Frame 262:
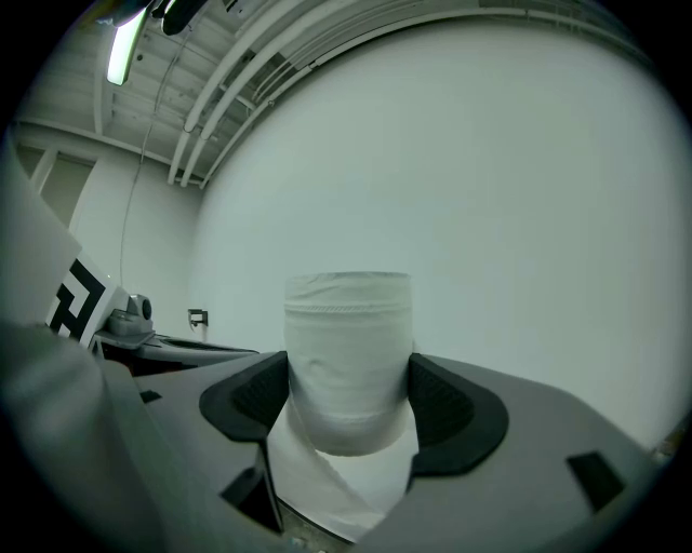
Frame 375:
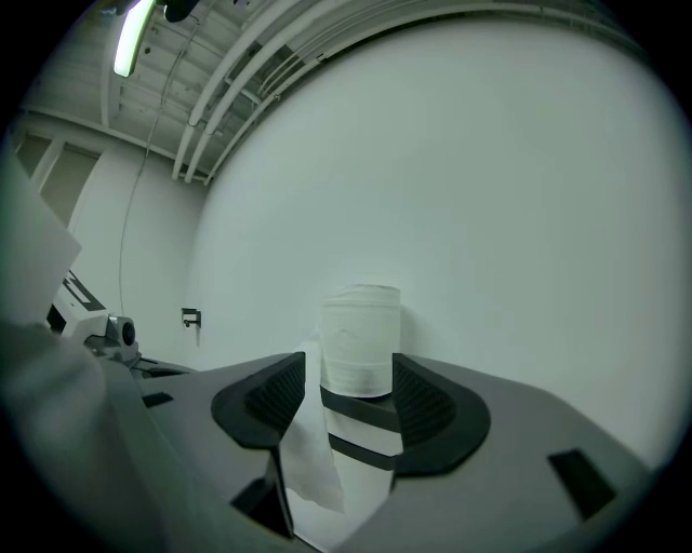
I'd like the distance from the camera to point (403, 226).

About 20.9 centimeters.

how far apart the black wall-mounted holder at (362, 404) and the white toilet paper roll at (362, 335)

About 5.8 centimeters.

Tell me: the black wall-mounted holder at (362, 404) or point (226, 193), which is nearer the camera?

The black wall-mounted holder at (362, 404).

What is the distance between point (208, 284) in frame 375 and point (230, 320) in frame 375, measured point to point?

About 42.1 centimeters.

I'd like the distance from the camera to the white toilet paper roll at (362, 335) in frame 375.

About 13.8 centimeters.

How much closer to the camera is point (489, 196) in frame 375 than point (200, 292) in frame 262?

79.6 centimeters.

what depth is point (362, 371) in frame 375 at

About 13.1 centimeters.

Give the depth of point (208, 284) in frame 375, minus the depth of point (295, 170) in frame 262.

22.0 centimeters.

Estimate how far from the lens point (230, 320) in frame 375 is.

About 46.1 centimeters.

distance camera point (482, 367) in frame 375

About 13.4 centimeters.

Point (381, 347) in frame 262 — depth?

About 6.8 centimeters.

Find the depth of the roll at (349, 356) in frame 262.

About 6.5 centimeters.

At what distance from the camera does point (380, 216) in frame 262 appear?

About 30.0 centimeters.

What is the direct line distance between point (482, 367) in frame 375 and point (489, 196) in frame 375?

About 20.1 centimeters.

